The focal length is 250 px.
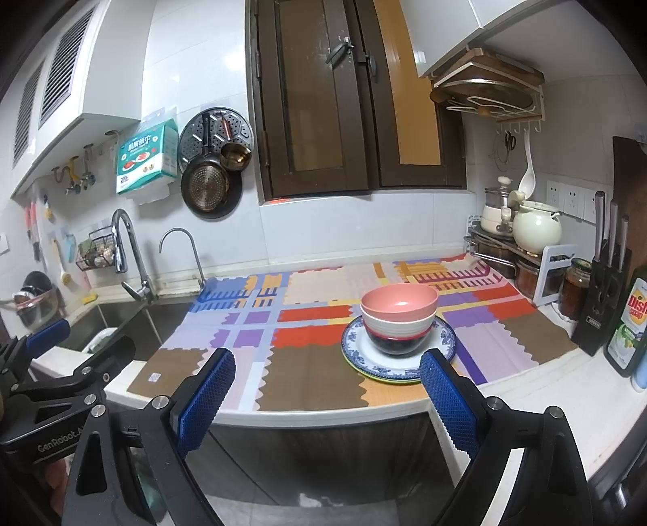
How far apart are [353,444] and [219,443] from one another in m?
0.281

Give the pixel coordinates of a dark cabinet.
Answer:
[324, 101]

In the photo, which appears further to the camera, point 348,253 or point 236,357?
point 348,253

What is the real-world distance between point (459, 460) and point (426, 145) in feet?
2.996

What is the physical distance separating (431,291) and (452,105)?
594mm

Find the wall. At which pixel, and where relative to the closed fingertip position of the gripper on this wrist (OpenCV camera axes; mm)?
(252, 206), offset (-242, -271, 630)

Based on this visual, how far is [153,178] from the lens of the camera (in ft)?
1.903

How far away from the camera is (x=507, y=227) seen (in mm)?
597

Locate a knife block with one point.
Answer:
(605,283)

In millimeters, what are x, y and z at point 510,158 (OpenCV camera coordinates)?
(586, -383, 570)

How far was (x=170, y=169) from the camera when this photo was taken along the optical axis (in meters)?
0.619

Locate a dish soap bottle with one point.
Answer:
(631, 324)

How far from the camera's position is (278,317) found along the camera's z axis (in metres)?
0.596

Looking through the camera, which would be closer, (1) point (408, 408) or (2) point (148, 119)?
(1) point (408, 408)

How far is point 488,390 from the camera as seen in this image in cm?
31.2

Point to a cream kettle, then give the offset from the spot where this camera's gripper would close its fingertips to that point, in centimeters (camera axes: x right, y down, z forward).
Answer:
(536, 229), offset (51.1, -15.7, 31.4)

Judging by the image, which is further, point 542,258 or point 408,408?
point 542,258

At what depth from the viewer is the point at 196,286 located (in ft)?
2.737

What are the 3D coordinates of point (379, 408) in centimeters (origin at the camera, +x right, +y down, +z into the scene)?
(7.7, 19.4, 33.1)

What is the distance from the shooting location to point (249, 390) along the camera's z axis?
0.381 meters

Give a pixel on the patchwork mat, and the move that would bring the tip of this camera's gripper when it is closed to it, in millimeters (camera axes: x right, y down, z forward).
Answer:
(307, 324), offset (-45, 67, 429)

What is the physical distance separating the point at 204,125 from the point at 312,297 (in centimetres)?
65.5

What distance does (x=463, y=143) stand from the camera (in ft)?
2.410
